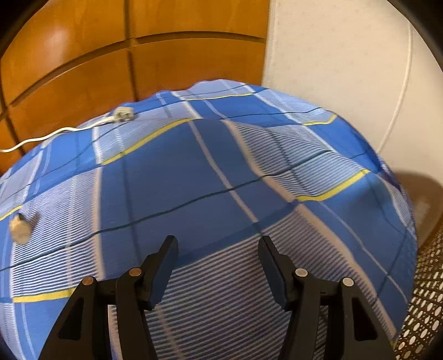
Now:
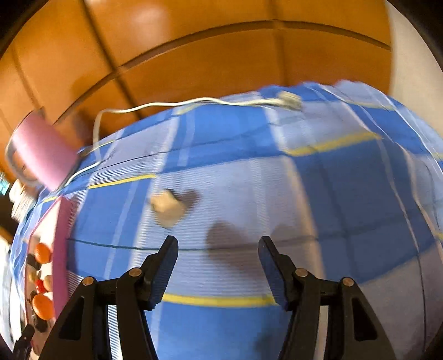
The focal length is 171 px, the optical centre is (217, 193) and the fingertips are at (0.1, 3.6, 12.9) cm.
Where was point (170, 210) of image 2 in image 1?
[19, 230]
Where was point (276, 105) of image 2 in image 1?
[111, 122]
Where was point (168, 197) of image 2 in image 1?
[17, 221]
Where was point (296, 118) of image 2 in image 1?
[113, 130]
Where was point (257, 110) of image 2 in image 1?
[88, 132]
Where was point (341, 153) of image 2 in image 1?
[144, 148]
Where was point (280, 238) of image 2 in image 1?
[77, 239]
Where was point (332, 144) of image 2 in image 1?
[140, 143]
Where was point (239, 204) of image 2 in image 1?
[59, 216]
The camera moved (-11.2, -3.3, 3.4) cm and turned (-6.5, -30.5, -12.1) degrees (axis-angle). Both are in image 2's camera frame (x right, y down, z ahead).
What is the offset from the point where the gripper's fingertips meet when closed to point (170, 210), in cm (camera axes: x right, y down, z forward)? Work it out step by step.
Same point in image 1: (19, 230)
Lens distortion: too large to triangulate
Depth by eye ≈ 15.6 cm
Right of the camera = (x − centre x) × depth ÷ focal length = (170 − 217) × 15.6 ÷ 171 = -4.3 cm
Down from the camera = (y − centre y) × depth ÷ focal length = (210 − 193) × 15.6 ÷ 171 = 1.6 cm
Offset = (right, down, depth) − fingertips = (-4.3, 1.6, 15.6) − (0.1, 3.6, 12.9) = (-4.4, -2.0, 2.7) cm
If I closed now, would that point be between the fingertips? no
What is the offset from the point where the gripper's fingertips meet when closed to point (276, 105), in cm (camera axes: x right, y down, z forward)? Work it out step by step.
Same point in image 1: (111, 122)
Lens distortion: too large to triangulate
Depth by eye ≈ 24.6 cm
Right of the camera ≈ 9.9 cm
Down from the camera ≈ -14.8 cm
Offset = (right, down, depth) − fingertips = (9.9, -14.8, 24.6) − (0.1, 3.6, 12.9) = (9.8, -18.4, 11.7) cm
If I closed now, would that point be between the fingertips? no
